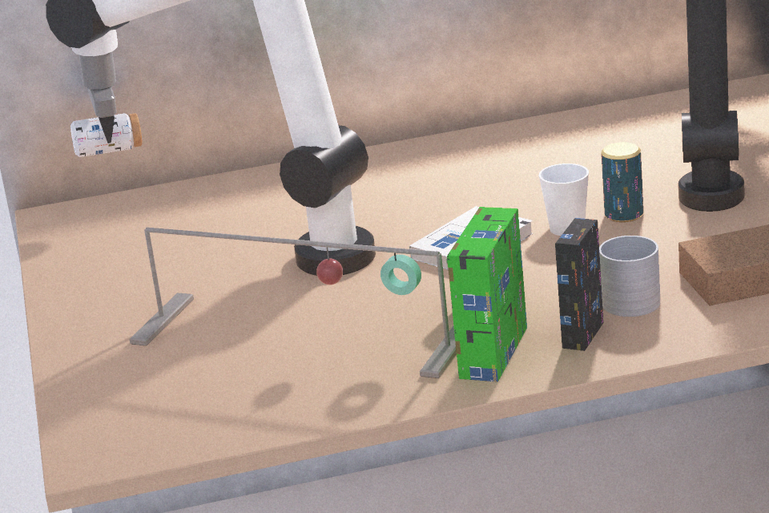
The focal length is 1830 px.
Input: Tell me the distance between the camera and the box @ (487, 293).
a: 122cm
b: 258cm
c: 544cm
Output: b
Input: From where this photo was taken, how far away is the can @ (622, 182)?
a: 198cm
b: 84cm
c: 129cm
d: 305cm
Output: d
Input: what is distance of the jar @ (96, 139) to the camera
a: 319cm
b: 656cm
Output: a
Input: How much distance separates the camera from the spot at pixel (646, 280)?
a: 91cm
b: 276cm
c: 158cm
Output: b
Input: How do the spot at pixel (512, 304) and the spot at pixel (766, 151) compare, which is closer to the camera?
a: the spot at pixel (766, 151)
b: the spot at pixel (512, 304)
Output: b
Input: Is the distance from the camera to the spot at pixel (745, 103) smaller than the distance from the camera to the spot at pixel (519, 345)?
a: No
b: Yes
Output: a
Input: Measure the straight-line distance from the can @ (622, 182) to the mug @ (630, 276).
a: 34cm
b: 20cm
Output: a
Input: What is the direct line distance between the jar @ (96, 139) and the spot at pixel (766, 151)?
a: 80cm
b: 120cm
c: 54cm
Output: b
